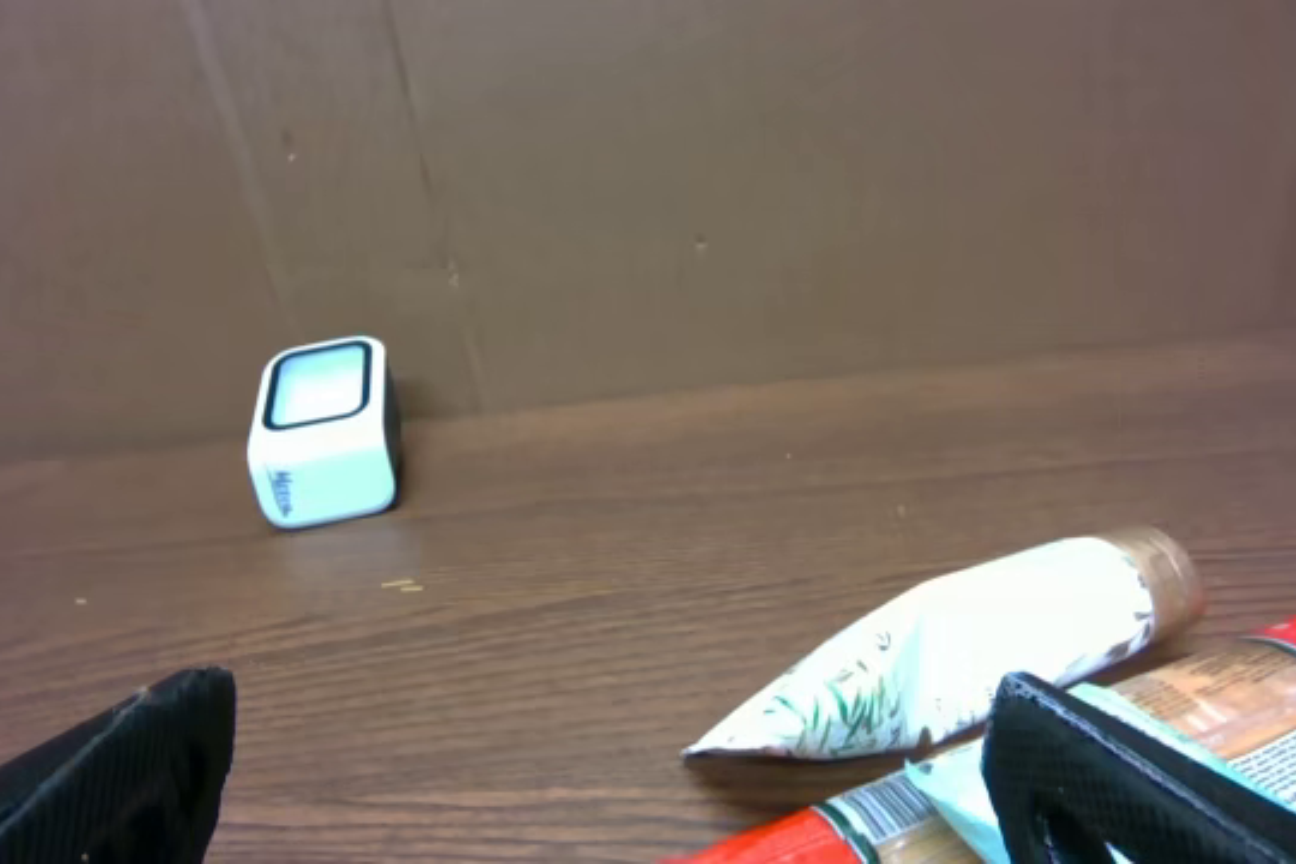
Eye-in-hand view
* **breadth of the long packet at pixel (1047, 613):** 2 inches.
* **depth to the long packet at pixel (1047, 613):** 12 inches.
